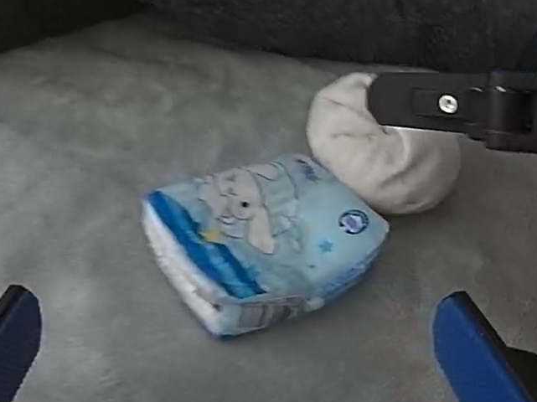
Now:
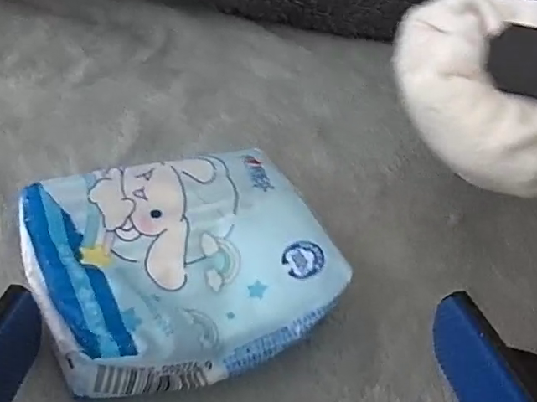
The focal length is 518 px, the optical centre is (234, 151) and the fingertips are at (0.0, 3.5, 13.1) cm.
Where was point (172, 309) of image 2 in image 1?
[275, 265]
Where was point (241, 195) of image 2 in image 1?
[299, 186]
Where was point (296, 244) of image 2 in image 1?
[347, 212]
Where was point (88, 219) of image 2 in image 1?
[200, 211]
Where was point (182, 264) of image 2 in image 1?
[271, 236]
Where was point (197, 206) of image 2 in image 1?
[270, 196]
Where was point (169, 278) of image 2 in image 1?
[265, 246]
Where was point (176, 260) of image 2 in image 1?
[266, 234]
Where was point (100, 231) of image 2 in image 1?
[210, 219]
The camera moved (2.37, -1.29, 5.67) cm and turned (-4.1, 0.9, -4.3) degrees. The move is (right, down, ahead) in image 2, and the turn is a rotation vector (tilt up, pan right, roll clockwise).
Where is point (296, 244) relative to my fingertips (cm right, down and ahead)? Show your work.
In image 1: (347, 212)
Lens distortion: small
Without the rotation = (347, 212) rotated by (4.1, -0.9, 4.3) degrees = (334, 182)
Disparity in y = 182 − 244 = -62 px
Pixels from centre = 182 − 151 = 31 px
Depth = (focal length × move down − pixels from centre × move ahead) ÷ disparity = (518 × (-1.29) − 31 × 5.67) ÷ (-62) = (-668.22 − 175.77) ÷ (-62) = -843.99 ÷ (-62) = 13.6 cm
Right of the camera = (x − centre x) × depth ÷ focal length = (296 − 234) × 13.6 ÷ 518 = 1.6 cm
Down from the camera = (y − centre y) × depth ÷ focal length = (244 − 151) × 13.6 ÷ 518 = 2.4 cm
Offset = (right, down, depth) − fingertips = (1.6, 2.4, 13.6) − (0.0, 3.5, 13.1) = (1.6, -1.1, 0.5) cm
Between the fingers? maybe
